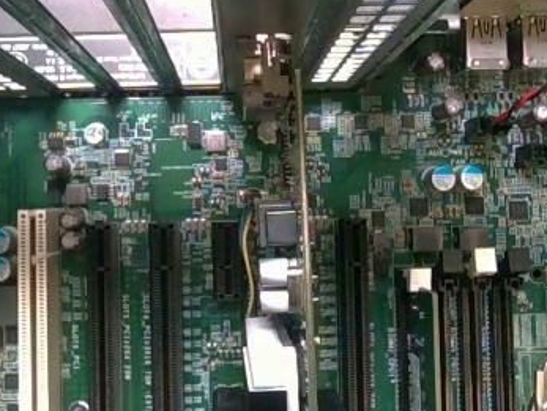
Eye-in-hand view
<question>Roughly how far is point column 489, row 66 from point column 331, row 148 in the actual scene? Answer in centimetres.</question>
<answer>About 5.6 centimetres.</answer>
<question>What is the distance between point column 216, row 277 and point column 454, row 318, measured point to point? Answer in centimetres.</question>
<answer>About 8.0 centimetres.</answer>
<question>How far into the scene is point column 489, row 66, counting from the camera? Answer in centimetres.</question>
<answer>About 19.9 centimetres.</answer>
<question>how far away is point column 513, row 111 from the camera in this shot
Answer in centimetres.</question>
<answer>About 19.6 centimetres.</answer>
<question>For this photo, is point column 265, row 84 or point column 454, row 318 closer to the camera?</question>
<answer>Point column 265, row 84.</answer>
